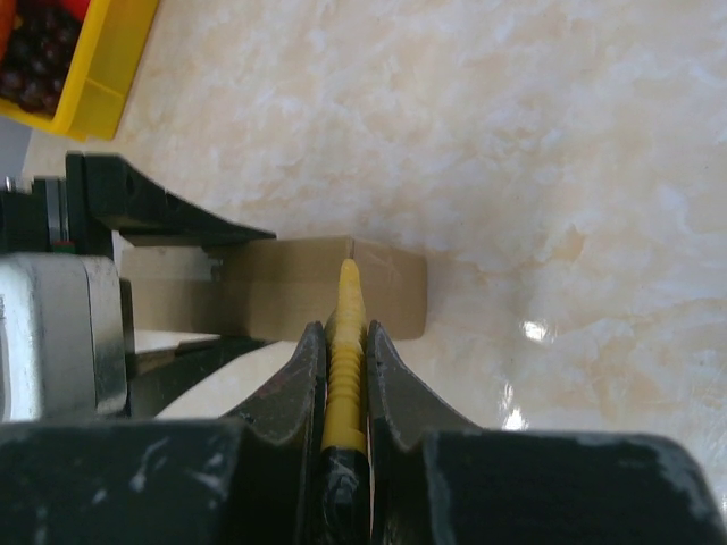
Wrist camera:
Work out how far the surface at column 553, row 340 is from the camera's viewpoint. 9.7 in
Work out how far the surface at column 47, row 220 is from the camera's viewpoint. 6.0 in
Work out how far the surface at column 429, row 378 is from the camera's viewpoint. 10.9 in
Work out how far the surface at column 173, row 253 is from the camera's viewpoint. 10.3 in
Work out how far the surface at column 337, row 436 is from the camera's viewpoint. 3.5 in
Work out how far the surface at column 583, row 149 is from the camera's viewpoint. 9.9 in
